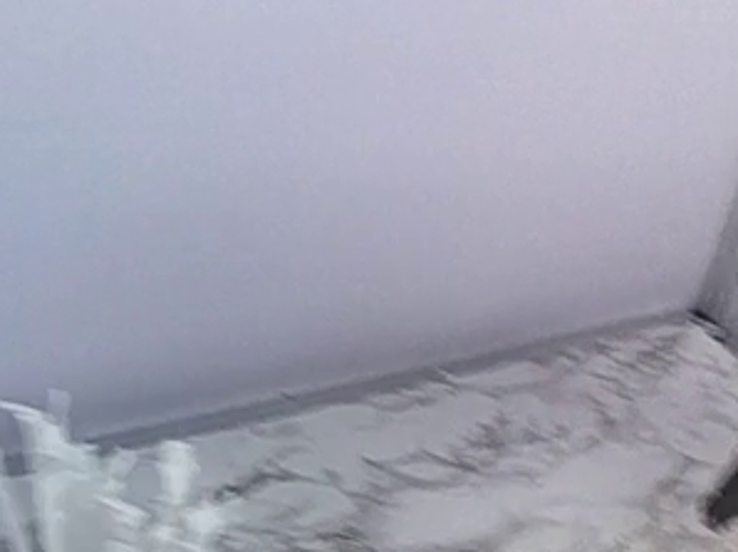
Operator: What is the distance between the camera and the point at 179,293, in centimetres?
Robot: 63.2 centimetres
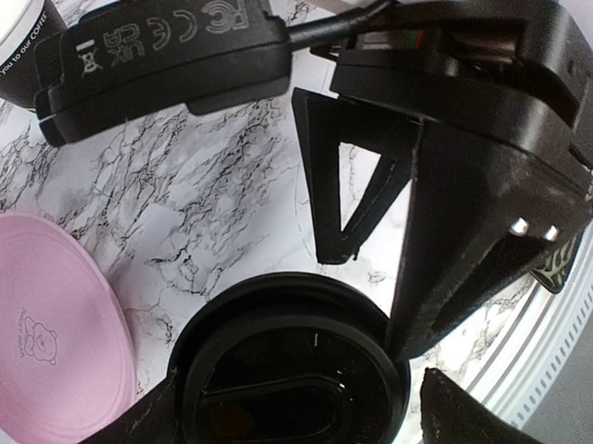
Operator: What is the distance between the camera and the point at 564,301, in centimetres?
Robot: 24.4 centimetres
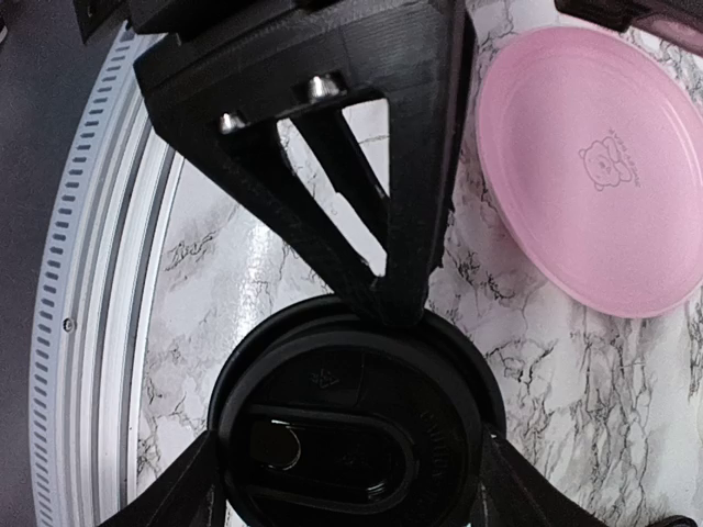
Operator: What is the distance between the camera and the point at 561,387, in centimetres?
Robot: 19.3 centimetres
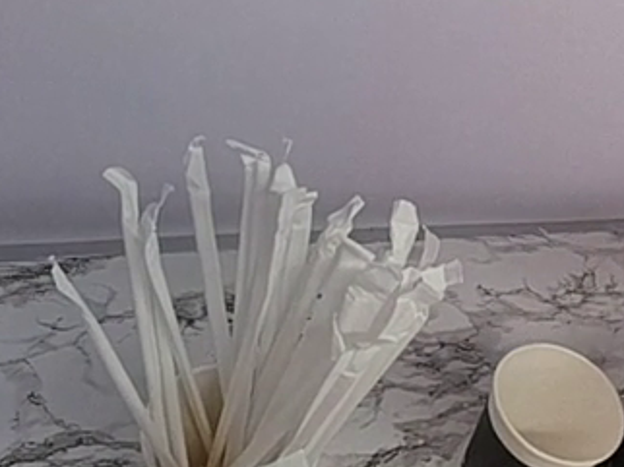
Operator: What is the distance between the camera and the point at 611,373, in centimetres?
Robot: 53.1 centimetres
